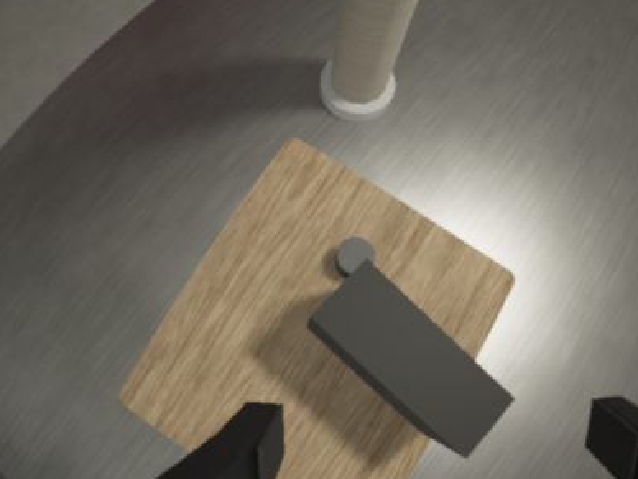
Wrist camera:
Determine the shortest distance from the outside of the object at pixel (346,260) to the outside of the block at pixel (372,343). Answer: 0.006 metres
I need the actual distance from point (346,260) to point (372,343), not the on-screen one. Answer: 0.135 metres
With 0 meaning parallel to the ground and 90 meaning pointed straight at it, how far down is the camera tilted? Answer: 76°
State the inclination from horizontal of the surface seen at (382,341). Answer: 0°
